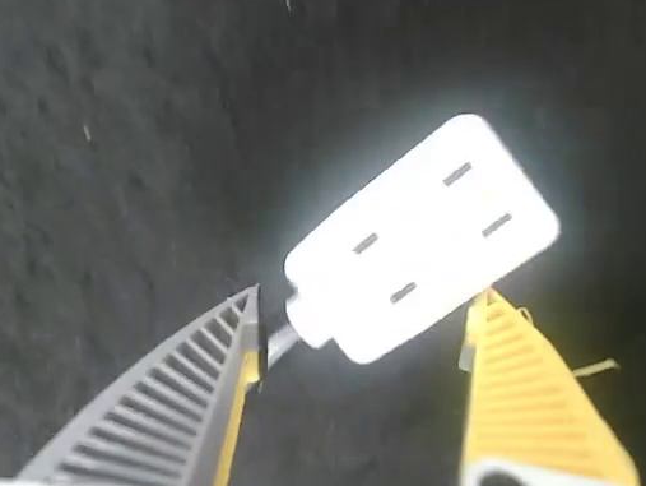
From the viewpoint of this photo, the point at (143, 28) is 0.128 meters away.
By my estimate, the black cloth located at (84, 78) is 0.131 meters from the camera.
The point at (294, 421) has a depth from the camera of 0.148 meters.
The distance separating the black cloth located at (84, 78) and the point at (280, 105) is roughly 0.045 meters.
Subtracting the depth of the white socket block located at (421, 237) from that of the point at (568, 301) gives 0.023 meters.
The point at (224, 107) appears at a camera distance of 0.131 meters.
Looking through the camera, the point at (280, 105) is about 0.131 meters away.
The point at (278, 106) is at a depth of 0.131 meters.
